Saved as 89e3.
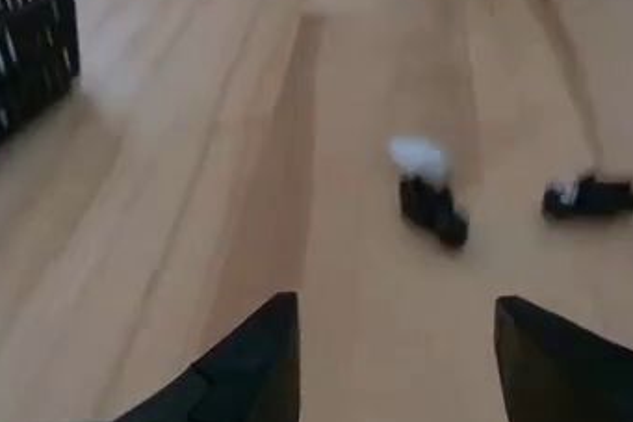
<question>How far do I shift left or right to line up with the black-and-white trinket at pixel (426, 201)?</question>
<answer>Right by 1.0 cm</answer>
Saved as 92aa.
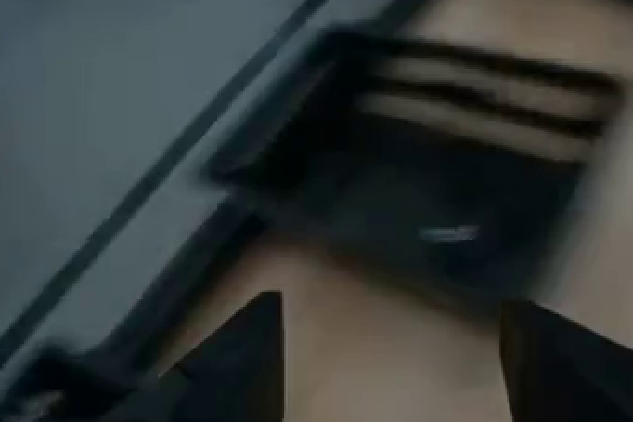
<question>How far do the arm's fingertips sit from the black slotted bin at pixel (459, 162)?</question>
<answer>19.3 cm</answer>
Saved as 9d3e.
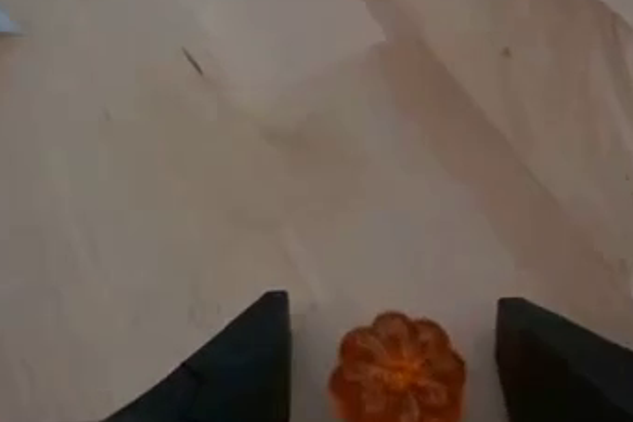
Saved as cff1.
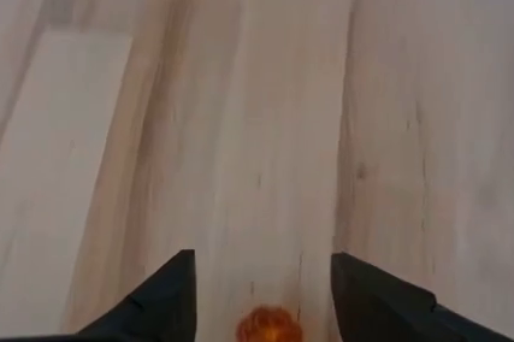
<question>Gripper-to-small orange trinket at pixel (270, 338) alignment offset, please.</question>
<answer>Left by 0.2 cm / down by 3.3 cm</answer>
